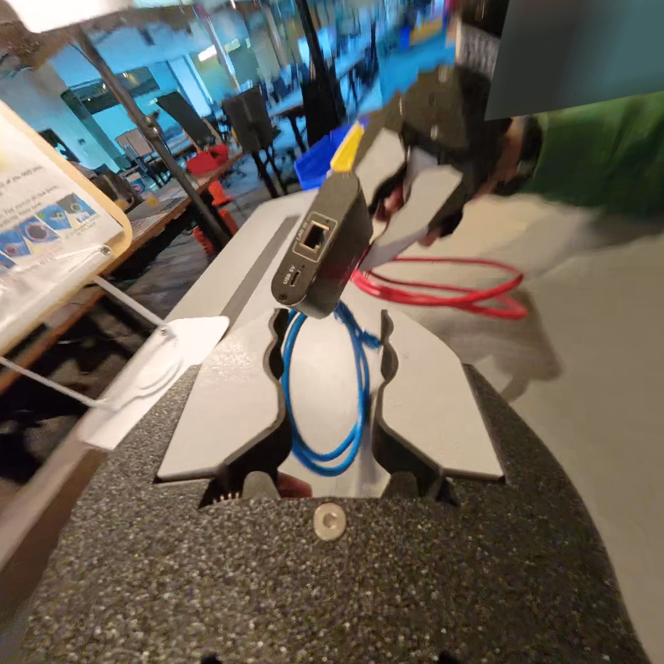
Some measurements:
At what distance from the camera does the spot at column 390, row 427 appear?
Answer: I'd say 7.1 cm.
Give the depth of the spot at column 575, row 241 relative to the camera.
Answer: Close to 31.8 cm.
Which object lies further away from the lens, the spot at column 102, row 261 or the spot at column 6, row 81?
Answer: The spot at column 6, row 81 is the farther one.
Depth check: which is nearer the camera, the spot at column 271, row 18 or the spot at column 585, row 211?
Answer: Looks like the spot at column 585, row 211.
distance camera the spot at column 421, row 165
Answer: Its depth is about 21.3 cm.
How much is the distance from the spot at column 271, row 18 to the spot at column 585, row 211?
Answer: The distance is about 699.5 cm.
